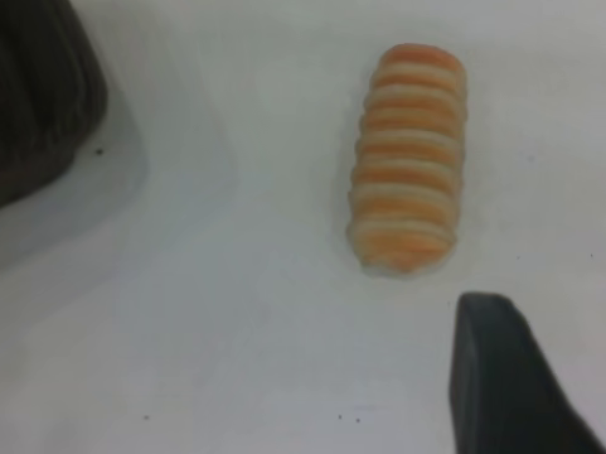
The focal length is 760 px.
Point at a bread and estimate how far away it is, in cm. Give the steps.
Position in the image: (406, 175)
Edge pixels: (399, 270), (416, 46)
Apparent size = sqrt((416 - 399)**2 + (270 - 46)**2) = 225 px
Actual size ~ 14.1 cm
Depth = focal length * actual size / apparent size = 760 * 14.1 / 225 = 47.6 cm
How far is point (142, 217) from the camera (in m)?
0.478
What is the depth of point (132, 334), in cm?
44.3
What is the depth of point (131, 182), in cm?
49.0
